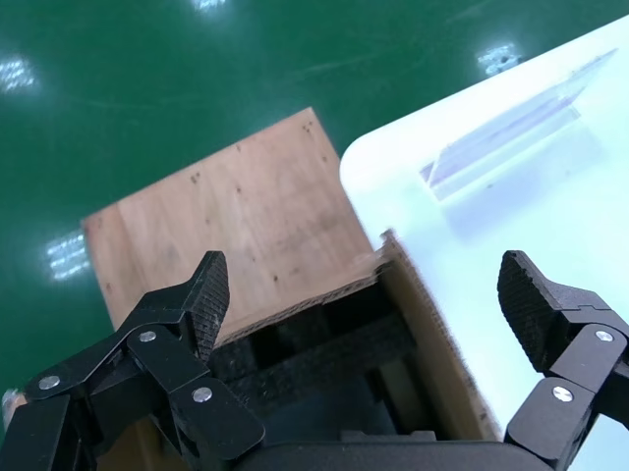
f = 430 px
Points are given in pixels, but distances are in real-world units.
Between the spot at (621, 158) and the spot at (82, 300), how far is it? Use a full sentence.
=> A straight line from the spot at (82, 300) to the spot at (621, 158) would be 0.560 metres long.
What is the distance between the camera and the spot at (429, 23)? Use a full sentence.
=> The spot at (429, 23) has a depth from the camera of 0.438 metres.
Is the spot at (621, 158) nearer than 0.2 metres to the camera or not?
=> nope
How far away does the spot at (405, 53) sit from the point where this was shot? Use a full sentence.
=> Seen from the camera, the spot at (405, 53) lies at a depth of 0.437 metres.
